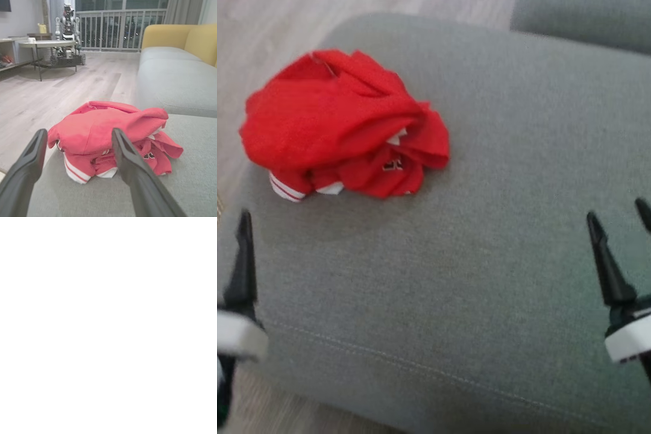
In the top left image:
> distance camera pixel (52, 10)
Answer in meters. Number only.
3.65
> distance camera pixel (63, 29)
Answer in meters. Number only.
2.79
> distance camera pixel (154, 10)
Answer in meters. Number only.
3.70
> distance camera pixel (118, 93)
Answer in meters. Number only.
1.77
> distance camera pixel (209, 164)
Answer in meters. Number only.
0.33
